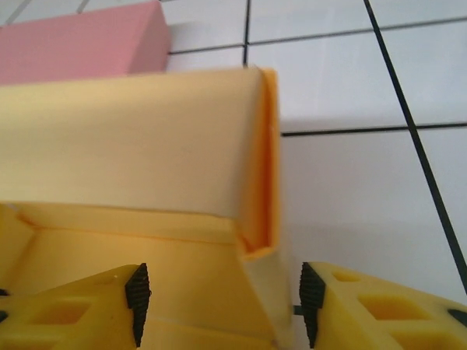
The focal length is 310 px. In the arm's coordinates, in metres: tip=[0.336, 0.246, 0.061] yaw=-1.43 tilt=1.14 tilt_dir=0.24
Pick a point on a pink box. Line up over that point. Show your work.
Pink box: pixel (121, 40)
Going straight down, the gripper lands at: (249, 318)
Error right in the image: about -0.071 m
Error up in the image: about 0.170 m
Image right, in the arm's axes = (cos(yaw), sin(yaw)) = (cos(-1.43), sin(-1.43)) = (0.140, -0.990)
Image up, in the arm's axes = (-sin(yaw), cos(yaw)) = (0.990, 0.140)
Move = error right * image right + error up * image up = -0.071 * (0.140, -0.990) + 0.170 * (0.990, 0.140) = (0.158, 0.094) m
Target = tip + move = (0.336, 0.246) + (0.158, 0.094) = (0.494, 0.340) m
Distance to move = sqrt(0.158^2 + 0.094^2) = 0.184 m
Lined up before moving (within 0.02 m)? 0.184 >= 0.02, so no
